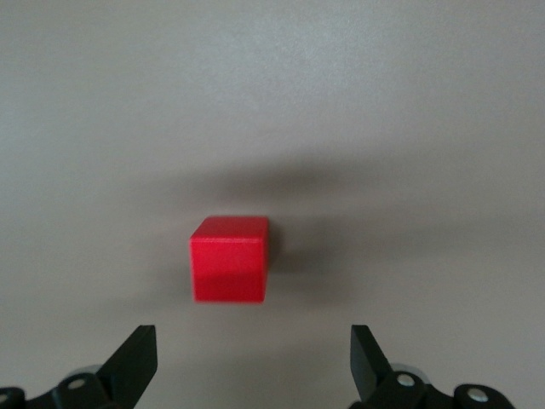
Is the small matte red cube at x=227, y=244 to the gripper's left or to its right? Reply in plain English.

The small matte red cube at x=227, y=244 lies to the gripper's left.

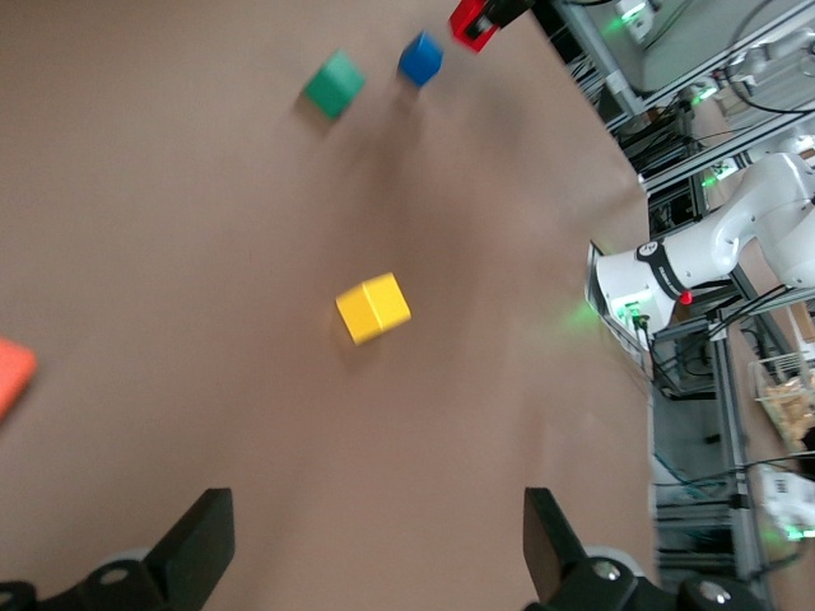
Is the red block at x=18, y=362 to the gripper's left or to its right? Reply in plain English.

The red block at x=18, y=362 lies to the gripper's left.

